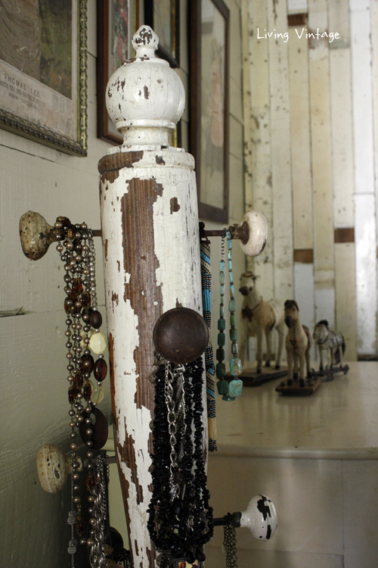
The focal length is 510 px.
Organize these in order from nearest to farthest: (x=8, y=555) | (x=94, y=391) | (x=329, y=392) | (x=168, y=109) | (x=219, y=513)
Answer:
(x=168, y=109), (x=94, y=391), (x=8, y=555), (x=219, y=513), (x=329, y=392)

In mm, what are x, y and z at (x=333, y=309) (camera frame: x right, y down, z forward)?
(681, 120, 2422)

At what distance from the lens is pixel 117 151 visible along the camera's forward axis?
52 centimetres

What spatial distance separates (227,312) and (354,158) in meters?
1.01

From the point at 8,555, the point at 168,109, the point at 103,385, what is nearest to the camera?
the point at 168,109

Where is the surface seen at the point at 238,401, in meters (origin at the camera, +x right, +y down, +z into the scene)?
(0.13, 0.30, 1.30)

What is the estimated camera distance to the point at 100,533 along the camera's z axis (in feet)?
1.93

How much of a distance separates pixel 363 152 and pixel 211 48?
908 millimetres

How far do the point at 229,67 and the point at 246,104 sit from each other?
0.32 meters

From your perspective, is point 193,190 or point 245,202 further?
point 245,202

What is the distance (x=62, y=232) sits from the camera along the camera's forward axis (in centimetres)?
54

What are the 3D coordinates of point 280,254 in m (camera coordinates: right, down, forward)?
(0.44, -0.14, 2.49)

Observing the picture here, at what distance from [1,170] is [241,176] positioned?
6.07ft

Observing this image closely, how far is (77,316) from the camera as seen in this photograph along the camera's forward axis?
58 cm

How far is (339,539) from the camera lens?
87 centimetres

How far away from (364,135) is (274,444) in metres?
1.87

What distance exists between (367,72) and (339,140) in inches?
12.8

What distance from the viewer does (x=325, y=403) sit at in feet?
4.13

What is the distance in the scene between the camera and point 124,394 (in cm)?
53

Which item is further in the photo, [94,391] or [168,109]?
[94,391]

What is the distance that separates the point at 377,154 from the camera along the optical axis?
2.36 meters

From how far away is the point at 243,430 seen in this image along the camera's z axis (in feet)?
3.36

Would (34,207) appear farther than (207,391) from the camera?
Yes
